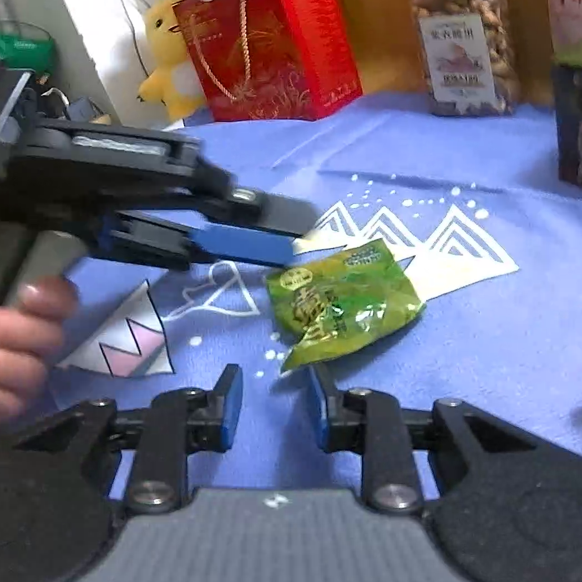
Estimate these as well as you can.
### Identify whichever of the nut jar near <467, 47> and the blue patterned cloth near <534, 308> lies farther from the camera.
My answer is the nut jar.

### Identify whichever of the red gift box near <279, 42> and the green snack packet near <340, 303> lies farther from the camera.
My answer is the red gift box.

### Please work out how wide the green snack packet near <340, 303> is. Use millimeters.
I'd say 67 mm.

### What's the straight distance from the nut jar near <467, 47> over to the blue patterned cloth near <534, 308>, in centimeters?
About 27.5 cm.

